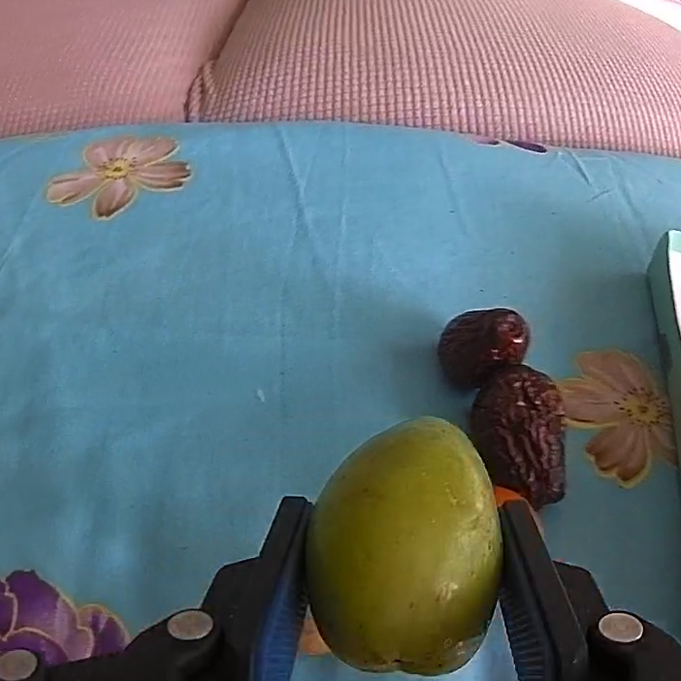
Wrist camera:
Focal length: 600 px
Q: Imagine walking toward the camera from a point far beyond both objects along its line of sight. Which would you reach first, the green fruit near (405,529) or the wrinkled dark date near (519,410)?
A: the wrinkled dark date
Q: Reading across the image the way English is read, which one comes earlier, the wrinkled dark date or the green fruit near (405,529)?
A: the green fruit
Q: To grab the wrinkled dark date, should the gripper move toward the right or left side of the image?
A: right
